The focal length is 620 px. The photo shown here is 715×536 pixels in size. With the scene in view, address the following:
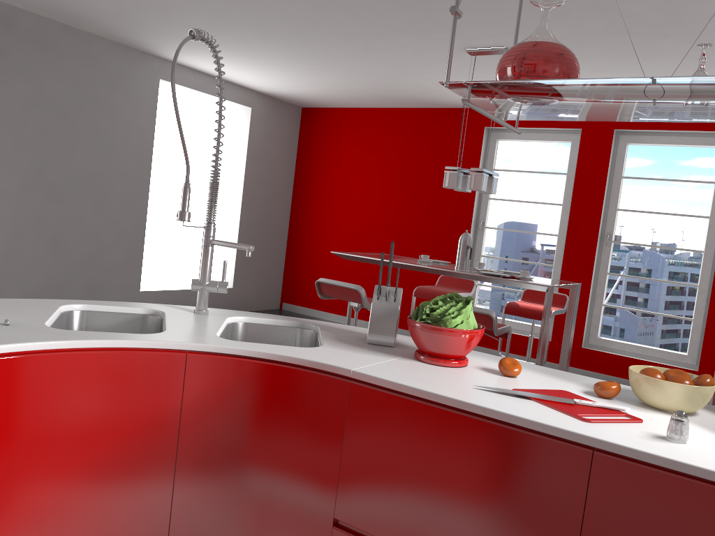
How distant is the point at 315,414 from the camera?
1637 millimetres

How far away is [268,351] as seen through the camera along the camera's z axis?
5.50 feet

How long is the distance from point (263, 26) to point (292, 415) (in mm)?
3678

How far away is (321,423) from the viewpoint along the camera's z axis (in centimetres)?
163

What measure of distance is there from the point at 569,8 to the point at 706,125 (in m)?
2.67

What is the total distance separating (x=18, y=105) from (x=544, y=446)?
16.7 ft

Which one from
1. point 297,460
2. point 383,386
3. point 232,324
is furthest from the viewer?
point 232,324

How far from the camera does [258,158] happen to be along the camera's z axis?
735 centimetres

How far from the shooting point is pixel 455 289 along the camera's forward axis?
5.65 m

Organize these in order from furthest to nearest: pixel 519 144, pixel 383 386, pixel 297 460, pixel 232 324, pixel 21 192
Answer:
pixel 519 144, pixel 21 192, pixel 232 324, pixel 297 460, pixel 383 386

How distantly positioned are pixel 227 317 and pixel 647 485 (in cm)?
138

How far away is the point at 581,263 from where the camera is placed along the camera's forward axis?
19.7 ft

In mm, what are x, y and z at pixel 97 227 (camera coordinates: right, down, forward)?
(-2396, -376, 5705)

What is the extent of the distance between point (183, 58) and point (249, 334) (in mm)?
4580

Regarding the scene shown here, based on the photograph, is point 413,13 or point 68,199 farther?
point 68,199

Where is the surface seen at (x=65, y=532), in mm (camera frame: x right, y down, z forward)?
(-751, 679, 1591)

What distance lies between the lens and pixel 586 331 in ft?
20.0

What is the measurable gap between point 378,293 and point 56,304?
103 centimetres

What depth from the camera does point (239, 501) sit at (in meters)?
1.71

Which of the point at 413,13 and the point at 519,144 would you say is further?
the point at 519,144

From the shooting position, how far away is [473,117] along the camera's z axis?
6609mm

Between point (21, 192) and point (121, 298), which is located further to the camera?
point (121, 298)

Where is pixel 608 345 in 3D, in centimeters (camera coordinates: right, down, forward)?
(242, 75, 597)
